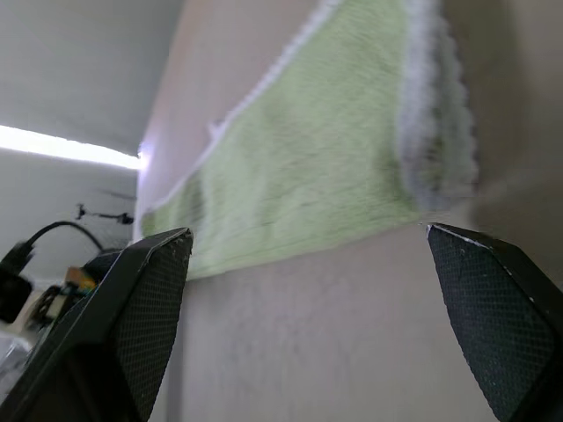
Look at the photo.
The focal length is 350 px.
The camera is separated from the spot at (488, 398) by 7.2 cm.
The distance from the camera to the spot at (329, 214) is 14.3 cm.
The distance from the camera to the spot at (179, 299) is 8.9 cm.
